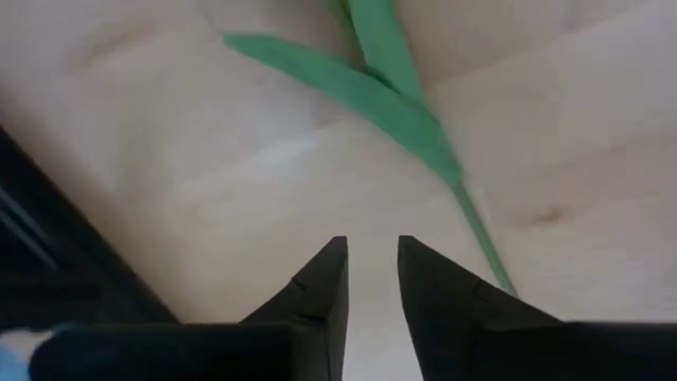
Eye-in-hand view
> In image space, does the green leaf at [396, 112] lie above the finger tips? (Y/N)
Y
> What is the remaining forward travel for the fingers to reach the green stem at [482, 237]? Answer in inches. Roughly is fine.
2
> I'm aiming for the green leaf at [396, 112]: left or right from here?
right
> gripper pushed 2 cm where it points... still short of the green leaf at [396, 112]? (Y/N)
Y
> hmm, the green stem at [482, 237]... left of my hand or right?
right
